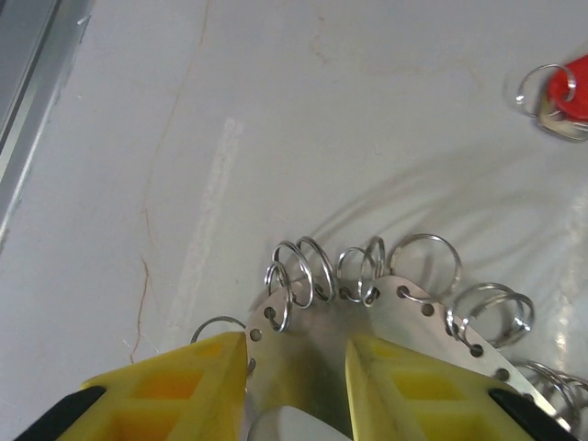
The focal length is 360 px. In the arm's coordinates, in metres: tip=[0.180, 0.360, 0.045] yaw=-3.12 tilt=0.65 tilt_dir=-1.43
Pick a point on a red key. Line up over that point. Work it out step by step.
Red key: pixel (574, 107)
Going straight down, the gripper lands at: (304, 334)
Error right in the image: about 0.095 m
Error up in the image: about 0.078 m
Image right, in the arm's axes = (cos(yaw), sin(yaw)) = (cos(-3.12), sin(-3.12)) = (-1.000, -0.022)
Image up, in the arm's axes = (-sin(yaw), cos(yaw)) = (0.022, -1.000)
Move = error right * image right + error up * image up = 0.095 * (-1.000, -0.022) + 0.078 * (0.022, -1.000) = (-0.093, -0.080) m
New position = tip + move = (0.180, 0.360) + (-0.093, -0.080) = (0.087, 0.280) m
Length of the move = sqrt((-0.093)^2 + (-0.080)^2) = 0.123 m
Lined up before the move (within 0.02 m)? 0.123 >= 0.02, so no
